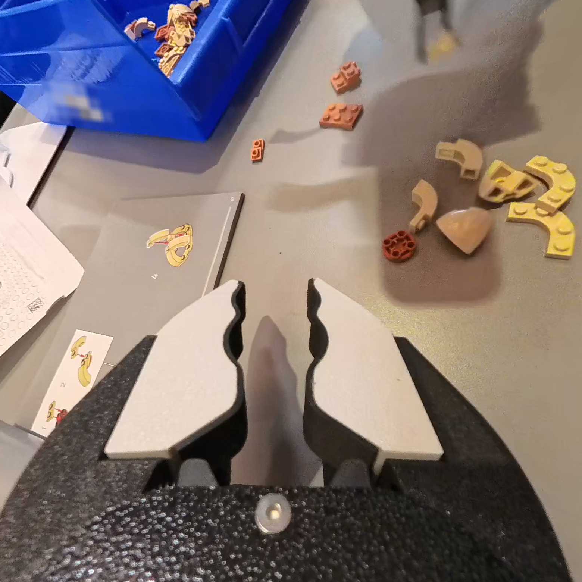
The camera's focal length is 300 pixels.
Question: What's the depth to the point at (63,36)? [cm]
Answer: about 18.8 cm

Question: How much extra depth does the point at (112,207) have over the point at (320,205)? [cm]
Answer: about 6.6 cm

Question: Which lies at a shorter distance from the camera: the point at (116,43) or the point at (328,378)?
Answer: the point at (328,378)

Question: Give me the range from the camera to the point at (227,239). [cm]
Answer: about 19.4 cm

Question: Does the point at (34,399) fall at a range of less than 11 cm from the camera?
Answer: no

